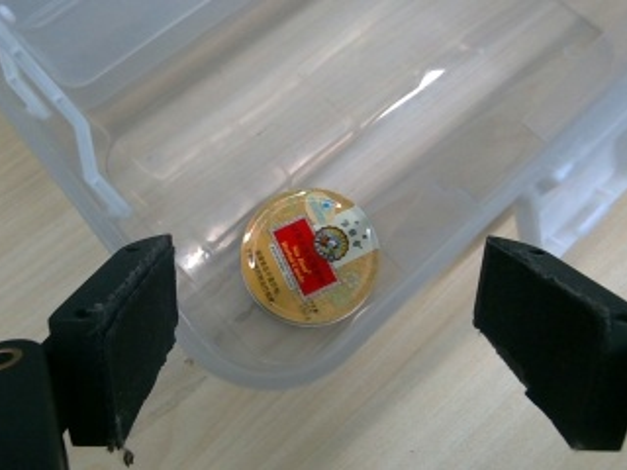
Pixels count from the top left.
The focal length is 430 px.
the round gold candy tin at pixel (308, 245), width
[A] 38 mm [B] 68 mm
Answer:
[B]
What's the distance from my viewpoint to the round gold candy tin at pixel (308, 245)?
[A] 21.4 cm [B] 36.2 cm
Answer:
[A]
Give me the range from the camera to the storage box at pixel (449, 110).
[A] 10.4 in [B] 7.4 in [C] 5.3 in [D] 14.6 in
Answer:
[A]
